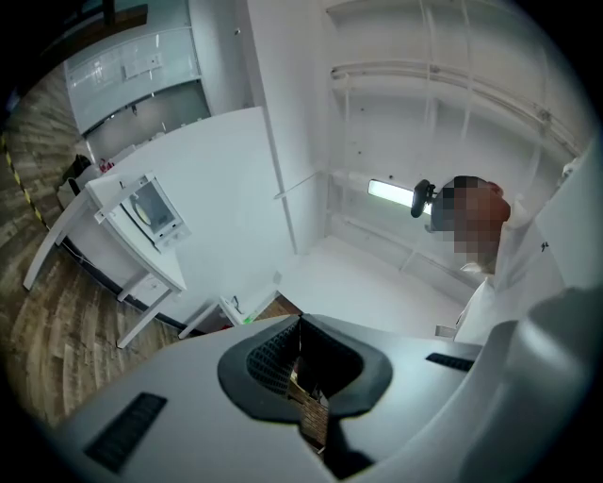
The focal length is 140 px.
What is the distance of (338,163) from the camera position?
7.160 ft

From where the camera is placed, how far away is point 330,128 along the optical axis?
180.9 cm

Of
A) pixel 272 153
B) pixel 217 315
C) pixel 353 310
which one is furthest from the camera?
pixel 353 310

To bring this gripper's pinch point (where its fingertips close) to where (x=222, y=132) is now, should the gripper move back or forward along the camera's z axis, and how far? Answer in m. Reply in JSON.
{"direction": "forward", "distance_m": 0.872}

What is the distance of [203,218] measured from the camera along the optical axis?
1220 mm

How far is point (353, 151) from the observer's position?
199.3 centimetres

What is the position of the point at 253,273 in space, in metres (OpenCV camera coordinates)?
(-0.713, 0.416, 2.088)

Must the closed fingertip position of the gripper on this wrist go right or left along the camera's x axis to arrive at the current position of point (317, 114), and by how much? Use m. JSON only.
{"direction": "right", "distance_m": 0.212}

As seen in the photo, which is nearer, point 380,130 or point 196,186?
point 196,186

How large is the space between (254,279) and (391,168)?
2.721m

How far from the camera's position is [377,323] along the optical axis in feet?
6.026

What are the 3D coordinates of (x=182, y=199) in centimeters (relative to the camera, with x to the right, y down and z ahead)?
(-103.2, -40.4, 100.1)

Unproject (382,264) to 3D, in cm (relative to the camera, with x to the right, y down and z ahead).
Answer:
(154.3, 35.8, 248.3)

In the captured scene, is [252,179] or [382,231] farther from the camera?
[382,231]

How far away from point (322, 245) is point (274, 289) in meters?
1.315

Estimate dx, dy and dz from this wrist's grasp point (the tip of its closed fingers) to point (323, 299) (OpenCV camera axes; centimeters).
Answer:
(36.3, 82.1, 211.1)

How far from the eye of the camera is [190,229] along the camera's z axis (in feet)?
3.827

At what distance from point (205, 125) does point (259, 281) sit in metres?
2.145

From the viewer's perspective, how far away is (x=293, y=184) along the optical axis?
1.841 metres

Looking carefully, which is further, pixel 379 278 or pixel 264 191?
pixel 379 278

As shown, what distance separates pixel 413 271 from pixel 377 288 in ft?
2.554

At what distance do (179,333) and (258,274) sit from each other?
1445 mm

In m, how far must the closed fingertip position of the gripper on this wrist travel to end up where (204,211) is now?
1.489

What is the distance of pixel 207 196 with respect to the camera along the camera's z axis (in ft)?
3.831

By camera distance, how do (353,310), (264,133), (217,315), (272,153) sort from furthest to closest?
(353,310) > (217,315) > (272,153) > (264,133)

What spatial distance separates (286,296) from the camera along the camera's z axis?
7.646 ft

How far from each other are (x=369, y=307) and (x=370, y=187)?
1774 millimetres
